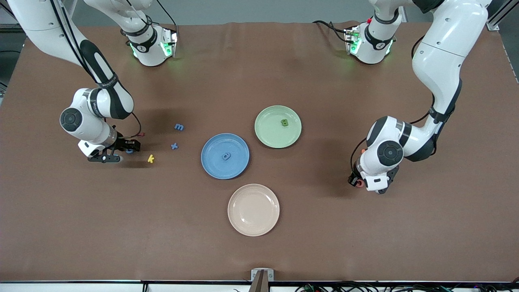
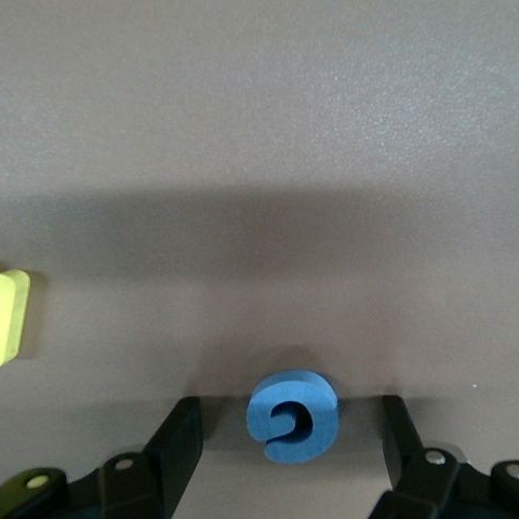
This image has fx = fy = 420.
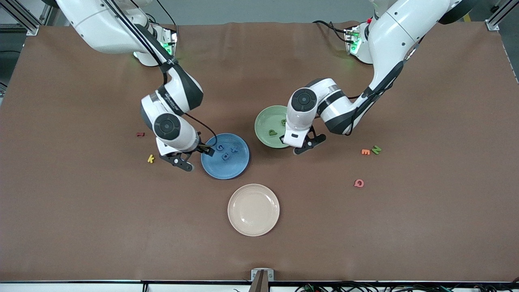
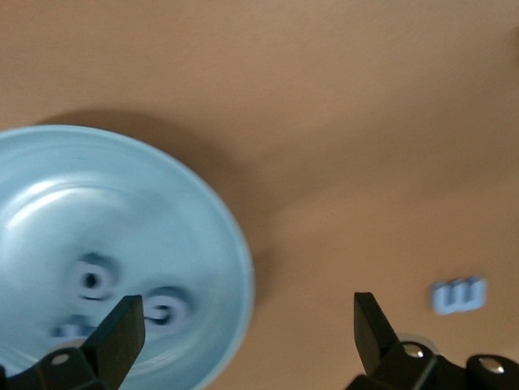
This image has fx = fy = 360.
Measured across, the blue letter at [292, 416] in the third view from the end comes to 3cm.
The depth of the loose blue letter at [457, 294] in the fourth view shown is 26cm.
